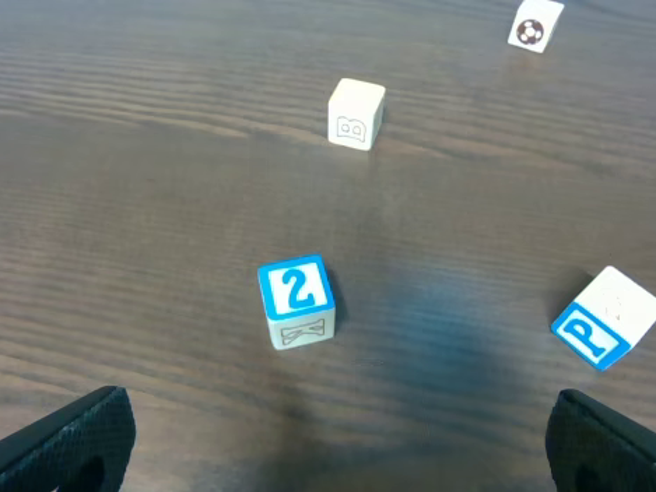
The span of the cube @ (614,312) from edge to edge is 4.1 cm.
